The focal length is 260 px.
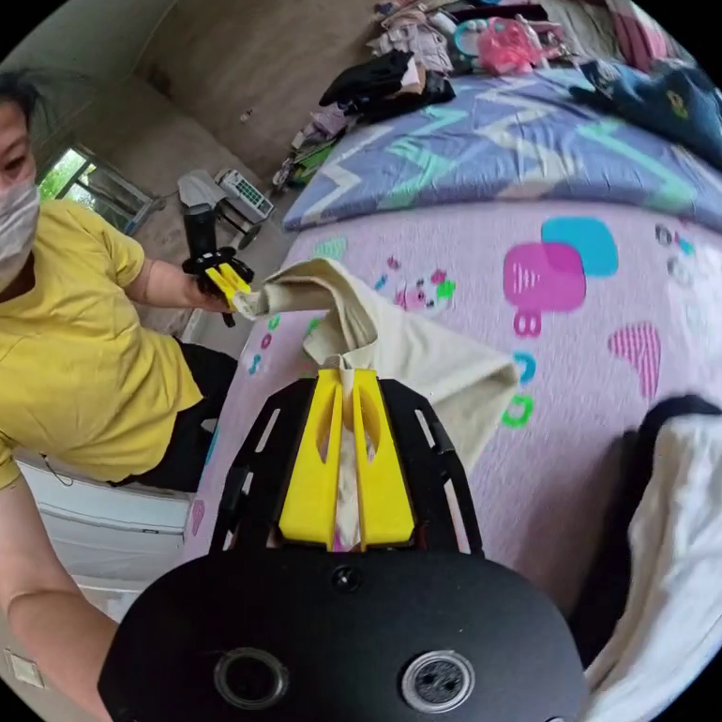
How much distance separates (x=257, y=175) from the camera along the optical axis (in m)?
2.285

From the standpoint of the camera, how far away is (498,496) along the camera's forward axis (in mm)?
230

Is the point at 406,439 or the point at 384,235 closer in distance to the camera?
the point at 406,439

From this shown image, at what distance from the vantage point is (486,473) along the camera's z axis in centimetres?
24.7

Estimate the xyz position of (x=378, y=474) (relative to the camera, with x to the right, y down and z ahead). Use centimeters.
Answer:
(0.5, 3.2, 7.1)

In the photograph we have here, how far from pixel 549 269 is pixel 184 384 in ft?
2.237

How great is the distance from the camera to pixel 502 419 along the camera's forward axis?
10.20 inches

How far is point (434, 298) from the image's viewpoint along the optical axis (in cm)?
36.7

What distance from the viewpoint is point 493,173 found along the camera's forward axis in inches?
13.51

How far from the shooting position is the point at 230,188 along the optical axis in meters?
1.881

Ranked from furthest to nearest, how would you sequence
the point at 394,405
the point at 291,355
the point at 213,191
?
1. the point at 213,191
2. the point at 291,355
3. the point at 394,405

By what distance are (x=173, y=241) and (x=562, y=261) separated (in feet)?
8.562

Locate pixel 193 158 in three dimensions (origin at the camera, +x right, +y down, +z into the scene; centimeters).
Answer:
(-153.3, -193.4, 174.7)

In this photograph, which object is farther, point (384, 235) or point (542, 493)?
point (384, 235)

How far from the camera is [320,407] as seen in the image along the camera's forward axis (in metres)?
0.094

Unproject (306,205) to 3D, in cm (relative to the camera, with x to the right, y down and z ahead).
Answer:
(-13.3, -39.0, 59.1)

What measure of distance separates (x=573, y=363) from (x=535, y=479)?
132 millimetres

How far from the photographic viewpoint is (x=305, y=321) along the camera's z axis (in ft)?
1.544

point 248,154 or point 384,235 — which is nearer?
point 384,235

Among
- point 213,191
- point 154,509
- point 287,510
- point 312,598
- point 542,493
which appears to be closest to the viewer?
point 312,598

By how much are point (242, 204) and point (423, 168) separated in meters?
2.273

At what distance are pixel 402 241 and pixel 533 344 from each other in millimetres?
287

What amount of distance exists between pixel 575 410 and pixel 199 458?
684mm
